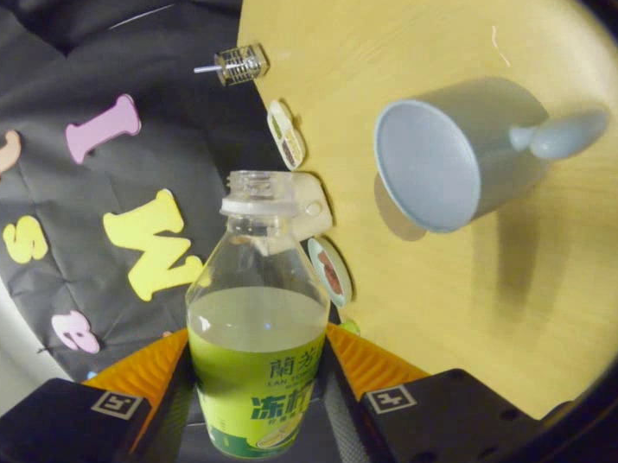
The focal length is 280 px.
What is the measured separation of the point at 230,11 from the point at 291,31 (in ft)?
1.86

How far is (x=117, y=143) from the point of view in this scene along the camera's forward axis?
0.69 metres

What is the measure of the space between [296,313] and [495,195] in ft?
0.35

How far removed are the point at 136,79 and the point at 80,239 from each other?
68.4cm

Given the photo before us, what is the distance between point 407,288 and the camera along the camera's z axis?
1.456 feet

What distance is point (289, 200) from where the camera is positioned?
112mm

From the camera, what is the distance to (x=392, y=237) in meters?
0.44

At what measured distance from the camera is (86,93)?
60.8 cm

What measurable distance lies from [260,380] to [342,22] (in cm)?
38.1

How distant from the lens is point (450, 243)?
0.917 ft

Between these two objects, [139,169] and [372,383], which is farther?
[139,169]

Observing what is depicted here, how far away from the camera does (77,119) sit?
24.77 inches

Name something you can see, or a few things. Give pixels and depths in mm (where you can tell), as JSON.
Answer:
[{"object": "open bottle", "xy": [258, 326], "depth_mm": 99}, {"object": "cup", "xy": [457, 154]}]

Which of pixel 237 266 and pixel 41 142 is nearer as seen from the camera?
pixel 237 266

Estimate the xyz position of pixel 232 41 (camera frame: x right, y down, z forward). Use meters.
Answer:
(-0.214, -0.697, 0.666)

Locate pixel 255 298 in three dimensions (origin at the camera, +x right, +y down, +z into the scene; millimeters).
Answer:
(-19, 29, 102)

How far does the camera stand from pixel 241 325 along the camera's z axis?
0.10 meters
